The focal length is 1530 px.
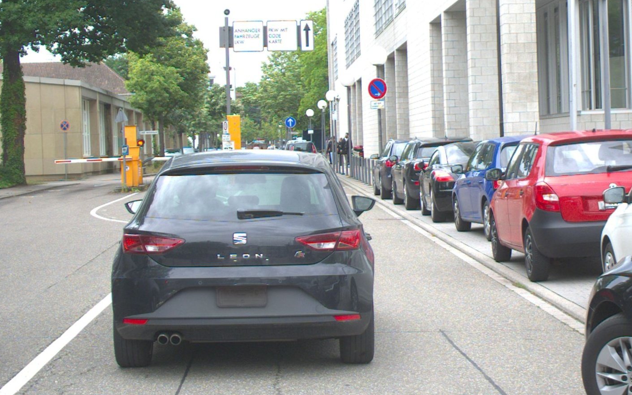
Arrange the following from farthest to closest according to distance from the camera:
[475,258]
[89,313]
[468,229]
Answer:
1. [468,229]
2. [475,258]
3. [89,313]

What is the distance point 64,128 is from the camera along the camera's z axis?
79000mm

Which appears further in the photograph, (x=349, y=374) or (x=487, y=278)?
(x=487, y=278)

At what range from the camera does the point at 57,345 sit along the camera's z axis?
440 inches

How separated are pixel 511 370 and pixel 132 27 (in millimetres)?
53158

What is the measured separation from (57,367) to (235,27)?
139 ft

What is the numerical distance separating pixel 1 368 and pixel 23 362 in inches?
8.8

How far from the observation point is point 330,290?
9.30 metres

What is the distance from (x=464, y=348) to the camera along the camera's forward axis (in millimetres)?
10977

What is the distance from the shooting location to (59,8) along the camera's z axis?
56.5m

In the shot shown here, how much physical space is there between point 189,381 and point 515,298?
5435mm

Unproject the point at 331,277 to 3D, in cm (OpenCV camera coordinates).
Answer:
(9, 48, 932)

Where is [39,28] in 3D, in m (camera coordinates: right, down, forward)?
(-10.22, -6.20, 56.74)

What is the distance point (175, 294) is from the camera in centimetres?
923

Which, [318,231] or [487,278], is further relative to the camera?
[487,278]

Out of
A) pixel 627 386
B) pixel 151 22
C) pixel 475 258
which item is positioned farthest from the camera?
pixel 151 22

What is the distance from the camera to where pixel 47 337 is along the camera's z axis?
1159cm

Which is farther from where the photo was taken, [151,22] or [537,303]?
[151,22]

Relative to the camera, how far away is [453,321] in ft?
41.1

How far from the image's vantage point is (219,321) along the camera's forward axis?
9230mm

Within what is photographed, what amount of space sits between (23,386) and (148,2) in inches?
2121

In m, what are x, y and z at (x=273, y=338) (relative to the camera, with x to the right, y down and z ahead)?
(-0.26, 0.84, 9.26)

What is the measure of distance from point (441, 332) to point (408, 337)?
0.46 m
